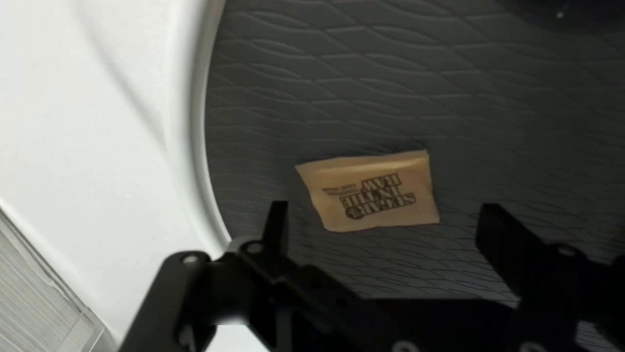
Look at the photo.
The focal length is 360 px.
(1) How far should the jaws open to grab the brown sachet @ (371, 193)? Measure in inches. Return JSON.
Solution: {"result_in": 2.4}
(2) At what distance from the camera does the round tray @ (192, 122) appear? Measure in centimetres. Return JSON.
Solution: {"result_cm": 15.7}
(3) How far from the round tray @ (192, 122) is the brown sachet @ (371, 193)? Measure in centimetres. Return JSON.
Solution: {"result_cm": 9.1}
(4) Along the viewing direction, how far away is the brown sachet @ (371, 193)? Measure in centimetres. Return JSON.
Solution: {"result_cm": 18.1}
